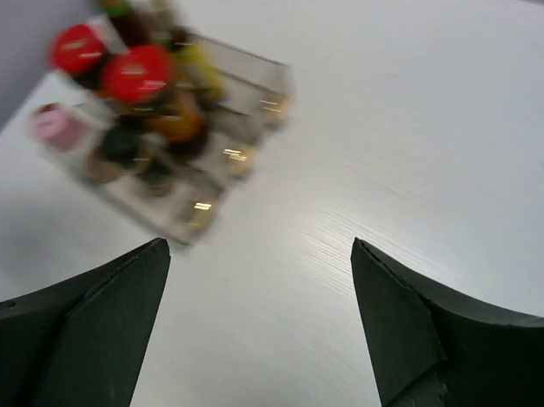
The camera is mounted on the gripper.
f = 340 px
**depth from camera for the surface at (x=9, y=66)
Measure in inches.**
About 21.6in

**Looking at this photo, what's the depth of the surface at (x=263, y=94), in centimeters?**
About 46.1cm

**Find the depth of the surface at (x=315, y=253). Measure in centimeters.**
About 37.7cm

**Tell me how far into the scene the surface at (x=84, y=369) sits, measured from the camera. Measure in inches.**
About 3.3in

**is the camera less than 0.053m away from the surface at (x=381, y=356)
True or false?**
False

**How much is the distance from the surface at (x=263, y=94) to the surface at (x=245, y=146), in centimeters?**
About 8.0cm

